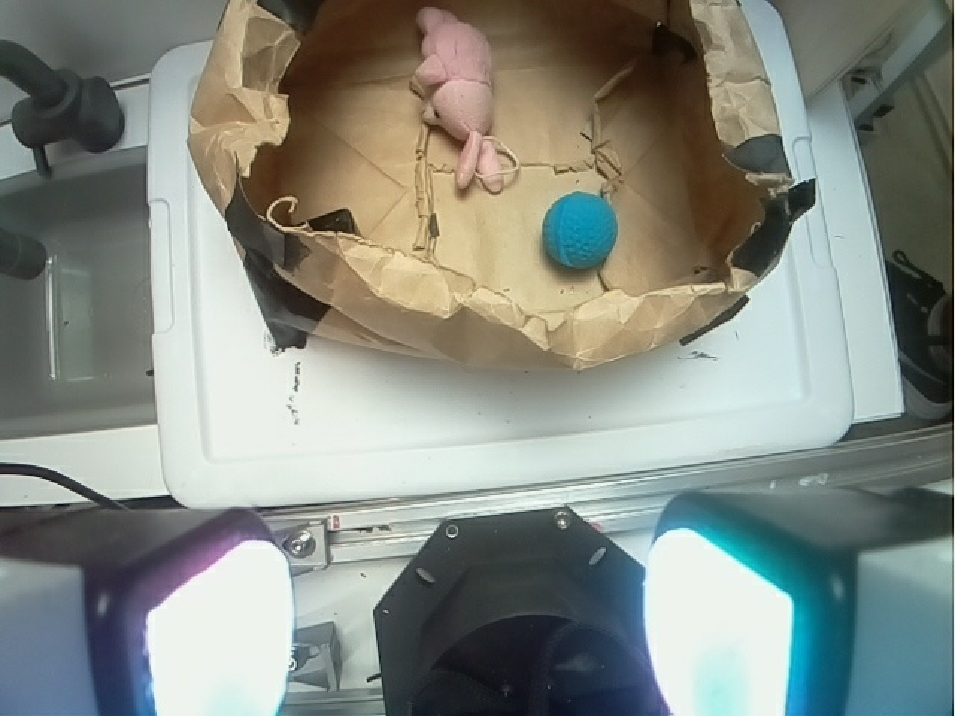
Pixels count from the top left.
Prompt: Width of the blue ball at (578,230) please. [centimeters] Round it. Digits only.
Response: 4

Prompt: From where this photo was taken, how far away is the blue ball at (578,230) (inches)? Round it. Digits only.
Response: 10

